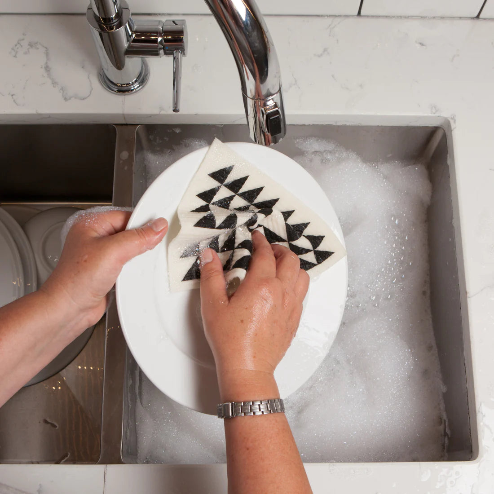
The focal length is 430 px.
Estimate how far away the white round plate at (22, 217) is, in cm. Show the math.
Edge pixels: (1, 204), (24, 225)
True size ≈ 6.0 cm
Size in pixels = √((24 − 1)² + (225 − 204)²) = 31 px
Distance from the camera = focal length × true size ÷ size in pixels = 430 × 6.0 ÷ 31 = 83.2 cm
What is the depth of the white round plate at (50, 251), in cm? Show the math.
Edge pixels: (70, 206), (39, 285)
True size ≈ 15.4 cm
Size in pixels = √((70 − 39)² + (285 − 206)²) = 85 px
Distance from the camera = focal length × true size ÷ size in pixels = 430 × 15.4 ÷ 85 = 77.9 cm
